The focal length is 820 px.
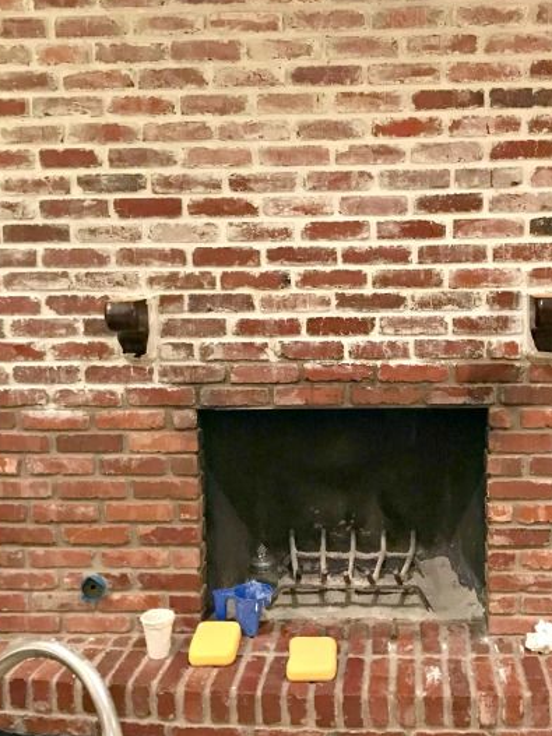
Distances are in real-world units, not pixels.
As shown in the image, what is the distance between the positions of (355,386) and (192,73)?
95 cm

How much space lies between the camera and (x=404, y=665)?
7.14 ft

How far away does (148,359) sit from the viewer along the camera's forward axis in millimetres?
2299

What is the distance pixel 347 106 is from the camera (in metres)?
2.15

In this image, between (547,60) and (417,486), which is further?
(417,486)

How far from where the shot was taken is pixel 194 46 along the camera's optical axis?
7.12 ft

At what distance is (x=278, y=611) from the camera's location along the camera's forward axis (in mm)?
2469

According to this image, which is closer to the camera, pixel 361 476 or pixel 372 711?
pixel 372 711

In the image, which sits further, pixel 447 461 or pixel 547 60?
pixel 447 461

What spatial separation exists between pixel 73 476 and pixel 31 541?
0.74 ft

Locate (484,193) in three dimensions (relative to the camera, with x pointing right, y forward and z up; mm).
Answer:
(554, 2135, 465)

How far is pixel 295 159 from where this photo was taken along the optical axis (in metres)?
2.18

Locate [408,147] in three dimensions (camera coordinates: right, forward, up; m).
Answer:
(0.35, 2.14, 0.59)

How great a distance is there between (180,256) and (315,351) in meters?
0.45

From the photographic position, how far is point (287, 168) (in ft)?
7.18

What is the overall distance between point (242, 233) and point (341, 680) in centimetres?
121

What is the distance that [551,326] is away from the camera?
2.06 meters

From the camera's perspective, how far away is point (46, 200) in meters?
2.27

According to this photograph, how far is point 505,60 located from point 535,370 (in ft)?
2.70

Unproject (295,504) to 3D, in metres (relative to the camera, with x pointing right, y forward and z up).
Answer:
(0.06, 2.54, -0.43)

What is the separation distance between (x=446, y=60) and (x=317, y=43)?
340 mm
